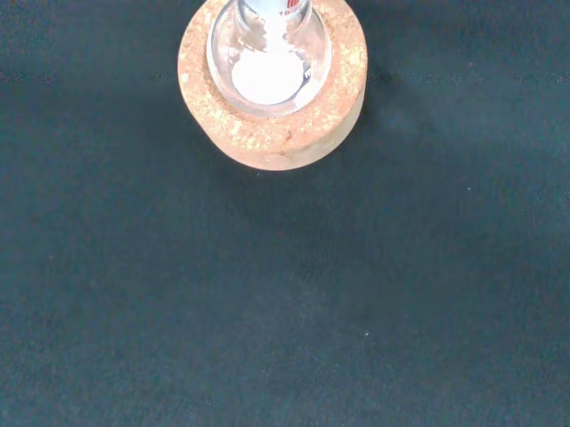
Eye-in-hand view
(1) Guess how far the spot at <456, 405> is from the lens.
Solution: 220 mm.
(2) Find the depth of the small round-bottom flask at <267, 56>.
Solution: 201 mm.
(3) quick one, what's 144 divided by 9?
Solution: 144 divided by 9 is 16.
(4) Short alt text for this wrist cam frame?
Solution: Clear glass vessel in a cork ring
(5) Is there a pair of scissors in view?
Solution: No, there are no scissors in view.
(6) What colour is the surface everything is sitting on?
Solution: It's a very dark blue-grey, close to black.
